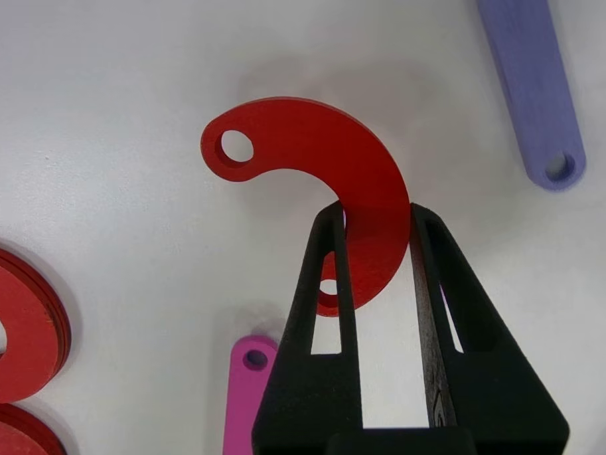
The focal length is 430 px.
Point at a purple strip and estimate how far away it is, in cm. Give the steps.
Location: (533, 93)
Edges: (505, 99), (567, 81)
Size in the image = sqrt((567 - 505)**2 + (99 - 81)**2) = 65 px
Real size ~ 2.0 cm
Distance = focal length * real size / size in the image = 430 * 2.0 / 65 = 13.2 cm
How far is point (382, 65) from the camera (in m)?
0.140
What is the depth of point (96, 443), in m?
0.196
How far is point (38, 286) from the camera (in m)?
0.163
